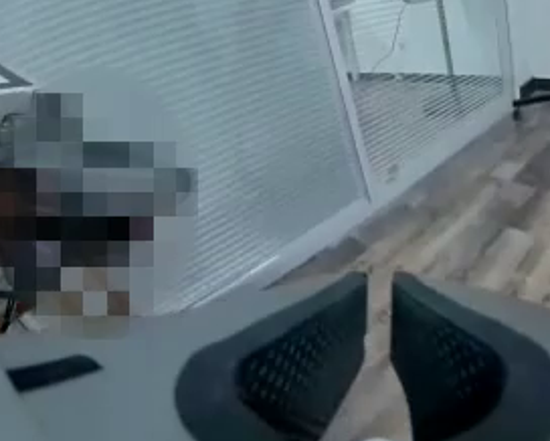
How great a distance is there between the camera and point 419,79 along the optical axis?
910mm

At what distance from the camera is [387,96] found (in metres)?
0.895

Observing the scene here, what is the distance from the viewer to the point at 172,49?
0.657 metres

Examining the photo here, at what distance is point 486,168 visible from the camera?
93.4cm

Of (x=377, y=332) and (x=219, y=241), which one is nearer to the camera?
(x=377, y=332)

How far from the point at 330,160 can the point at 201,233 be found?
1.397ft

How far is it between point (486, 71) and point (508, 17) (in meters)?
0.349

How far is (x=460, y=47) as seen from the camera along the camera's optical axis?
91.1 cm

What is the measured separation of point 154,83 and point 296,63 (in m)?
0.364

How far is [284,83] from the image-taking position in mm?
774

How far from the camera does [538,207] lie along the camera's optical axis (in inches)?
27.28

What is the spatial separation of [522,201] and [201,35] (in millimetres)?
1026

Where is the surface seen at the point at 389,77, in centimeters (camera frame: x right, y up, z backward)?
(35.9, 45.8, -86.9)

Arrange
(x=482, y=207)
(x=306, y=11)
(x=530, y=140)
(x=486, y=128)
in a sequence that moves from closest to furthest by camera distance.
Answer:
(x=306, y=11) < (x=482, y=207) < (x=530, y=140) < (x=486, y=128)

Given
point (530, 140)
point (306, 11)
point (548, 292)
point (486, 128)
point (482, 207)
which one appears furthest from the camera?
point (486, 128)

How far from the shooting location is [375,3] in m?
0.736

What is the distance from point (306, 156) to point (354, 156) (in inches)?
6.84

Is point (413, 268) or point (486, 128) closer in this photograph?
point (413, 268)

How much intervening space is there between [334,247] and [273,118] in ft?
1.441

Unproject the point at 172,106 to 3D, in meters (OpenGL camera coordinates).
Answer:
(-0.255, 0.256, -0.717)

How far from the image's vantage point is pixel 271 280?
38.08 inches

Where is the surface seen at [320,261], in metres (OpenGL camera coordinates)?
(0.132, -0.127, -0.946)

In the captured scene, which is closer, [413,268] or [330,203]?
[413,268]
